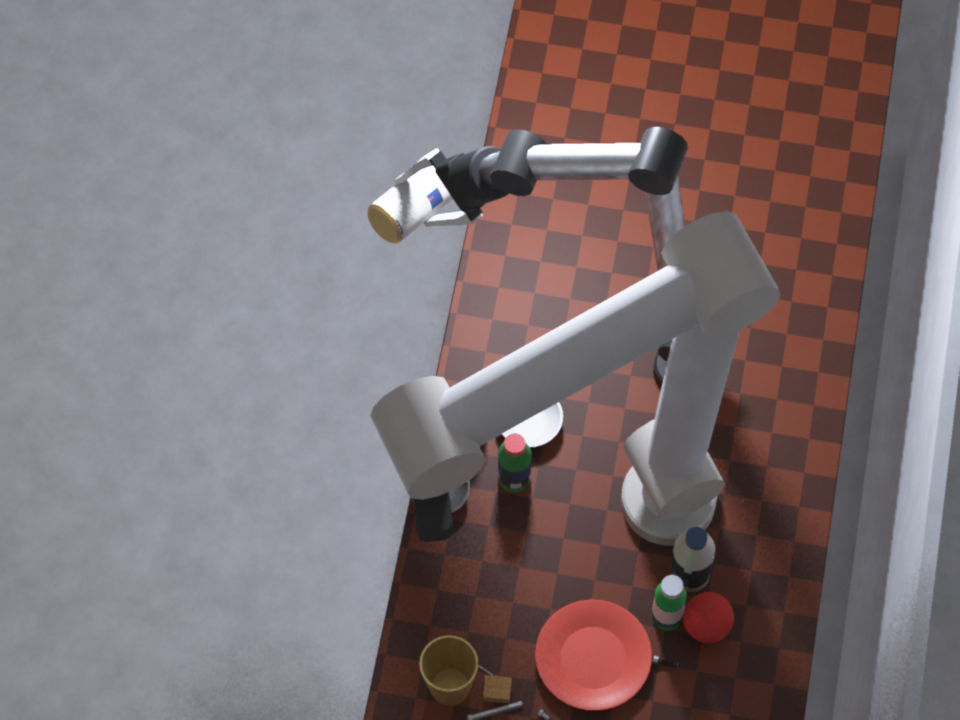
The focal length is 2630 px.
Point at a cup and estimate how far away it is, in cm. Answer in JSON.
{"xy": [449, 669], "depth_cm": 368.2}
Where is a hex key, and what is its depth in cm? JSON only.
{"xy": [494, 711], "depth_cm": 365.2}
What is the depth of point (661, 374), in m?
3.838
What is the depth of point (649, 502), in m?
3.727
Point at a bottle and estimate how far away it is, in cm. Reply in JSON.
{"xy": [693, 558], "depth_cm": 363.3}
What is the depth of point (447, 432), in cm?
314.9
